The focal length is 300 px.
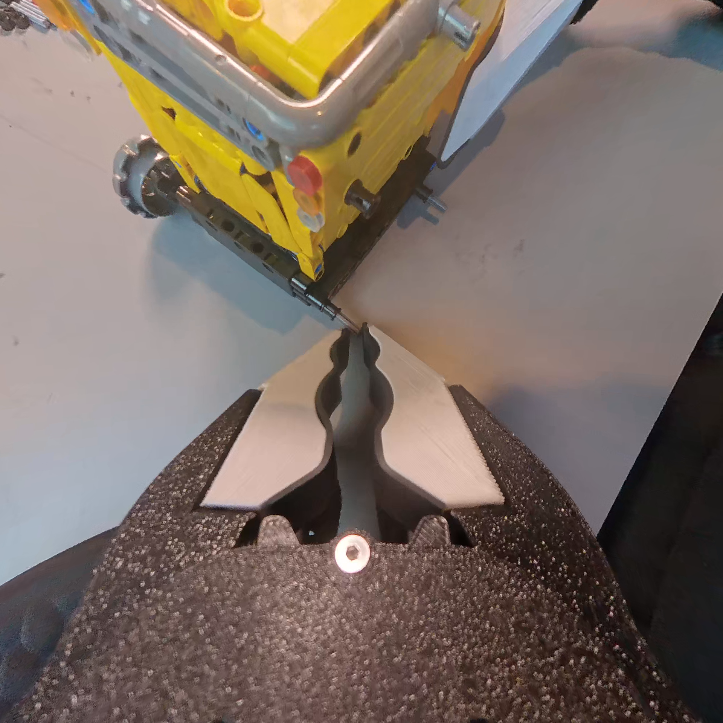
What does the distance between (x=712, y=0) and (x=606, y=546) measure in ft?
1.064

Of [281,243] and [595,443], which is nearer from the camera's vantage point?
[281,243]

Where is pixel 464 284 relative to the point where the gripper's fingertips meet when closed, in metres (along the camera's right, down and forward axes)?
(0.055, -0.027, 0.011)

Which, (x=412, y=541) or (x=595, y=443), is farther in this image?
(x=595, y=443)

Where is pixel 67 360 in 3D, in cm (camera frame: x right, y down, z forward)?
(-14.6, 0.0, 15.0)

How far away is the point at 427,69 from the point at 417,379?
8.9cm

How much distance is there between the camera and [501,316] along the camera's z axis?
0.527 ft

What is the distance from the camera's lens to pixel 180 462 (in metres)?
0.072

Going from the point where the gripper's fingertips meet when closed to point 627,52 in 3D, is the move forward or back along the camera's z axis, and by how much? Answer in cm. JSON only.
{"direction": "forward", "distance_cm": 3.9}

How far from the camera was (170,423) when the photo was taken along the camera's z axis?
0.482 feet

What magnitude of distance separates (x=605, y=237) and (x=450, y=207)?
88mm

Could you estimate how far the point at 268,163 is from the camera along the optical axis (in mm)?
77

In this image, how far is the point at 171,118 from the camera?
9.7cm

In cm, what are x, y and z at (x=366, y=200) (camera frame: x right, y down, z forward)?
(0.2, -4.8, 9.1)

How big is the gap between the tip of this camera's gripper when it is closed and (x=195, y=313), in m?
0.086

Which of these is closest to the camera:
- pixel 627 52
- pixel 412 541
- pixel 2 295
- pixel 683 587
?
pixel 412 541

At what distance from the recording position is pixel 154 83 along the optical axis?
0.079 metres

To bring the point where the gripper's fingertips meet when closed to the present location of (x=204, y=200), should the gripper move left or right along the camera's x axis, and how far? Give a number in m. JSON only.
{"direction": "left", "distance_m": 0.073}

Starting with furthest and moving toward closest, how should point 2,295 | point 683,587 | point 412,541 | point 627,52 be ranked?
point 627,52 > point 2,295 > point 683,587 > point 412,541

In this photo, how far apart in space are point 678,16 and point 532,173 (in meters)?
0.159

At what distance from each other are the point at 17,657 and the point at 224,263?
0.178 meters

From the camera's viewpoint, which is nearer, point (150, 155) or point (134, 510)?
point (134, 510)

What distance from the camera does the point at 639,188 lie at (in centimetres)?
17.5

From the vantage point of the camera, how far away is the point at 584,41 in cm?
19.2

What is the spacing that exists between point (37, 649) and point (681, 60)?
0.446 metres

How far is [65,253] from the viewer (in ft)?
0.524

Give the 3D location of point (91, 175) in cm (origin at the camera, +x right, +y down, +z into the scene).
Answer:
(-14.9, -10.3, 16.8)
